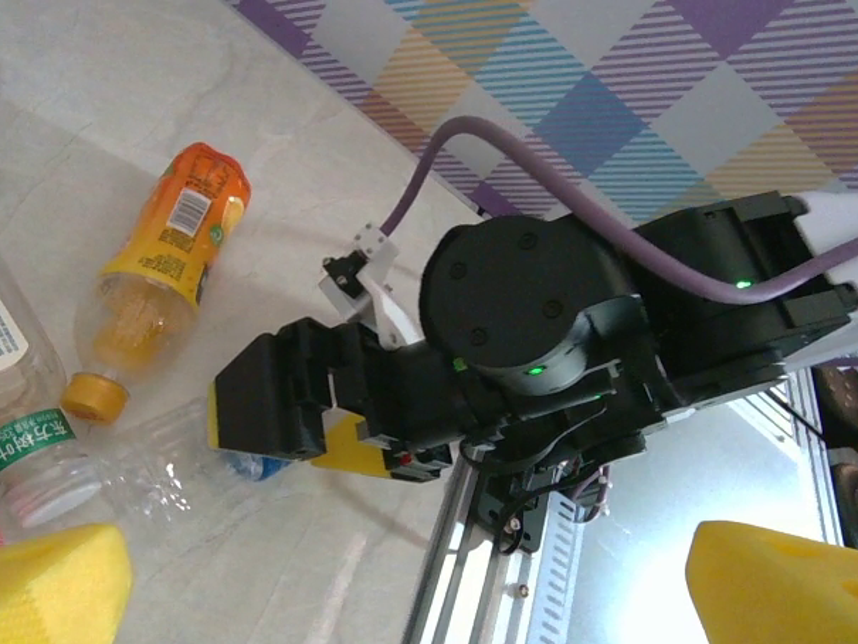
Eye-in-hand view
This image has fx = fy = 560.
Looking at the image, how far left or right of the fingertips is the orange juice bottle at [135, 319]?
Answer: 164 mm left.
How far forward along the gripper's pointing direction does the orange juice bottle at [135, 319] sit relative to the gripper's fingertips?
Answer: 244 mm.
